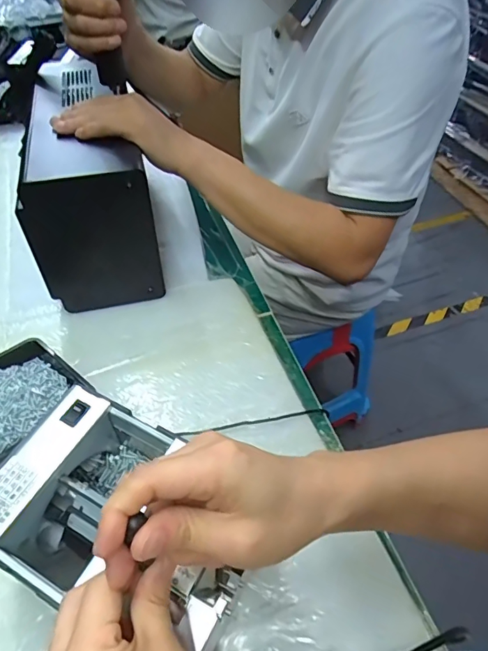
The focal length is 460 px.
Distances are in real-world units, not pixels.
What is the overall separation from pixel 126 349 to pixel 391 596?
15.28 inches

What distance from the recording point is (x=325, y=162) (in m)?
0.615

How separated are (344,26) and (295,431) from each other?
483 mm

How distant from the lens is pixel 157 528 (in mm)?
227

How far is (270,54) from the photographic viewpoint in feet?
2.233

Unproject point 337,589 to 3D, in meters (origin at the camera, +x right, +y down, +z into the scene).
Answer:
(0.081, 0.230, 0.398)

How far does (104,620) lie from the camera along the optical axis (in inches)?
8.49

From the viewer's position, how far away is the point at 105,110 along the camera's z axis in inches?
20.69

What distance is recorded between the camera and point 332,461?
0.289 metres

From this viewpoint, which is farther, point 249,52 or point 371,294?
point 371,294

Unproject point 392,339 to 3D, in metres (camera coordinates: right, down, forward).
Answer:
(0.500, 0.046, 1.540)

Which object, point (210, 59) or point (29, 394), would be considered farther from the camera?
point (210, 59)

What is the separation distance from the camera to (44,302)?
61.7 cm

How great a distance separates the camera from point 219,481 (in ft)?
0.744

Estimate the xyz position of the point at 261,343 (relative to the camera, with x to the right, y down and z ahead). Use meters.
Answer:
(0.021, 0.023, 0.574)

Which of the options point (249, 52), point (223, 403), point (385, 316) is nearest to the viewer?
point (223, 403)

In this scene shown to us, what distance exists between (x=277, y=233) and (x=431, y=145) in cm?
20.0

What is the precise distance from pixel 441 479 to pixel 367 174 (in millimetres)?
369

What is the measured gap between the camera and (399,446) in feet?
1.092

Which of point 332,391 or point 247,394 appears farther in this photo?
point 332,391

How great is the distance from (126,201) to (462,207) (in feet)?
5.980

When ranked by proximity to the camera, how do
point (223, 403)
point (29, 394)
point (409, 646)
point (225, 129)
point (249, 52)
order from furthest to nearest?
point (225, 129) → point (249, 52) → point (223, 403) → point (29, 394) → point (409, 646)

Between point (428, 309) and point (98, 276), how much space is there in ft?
4.544
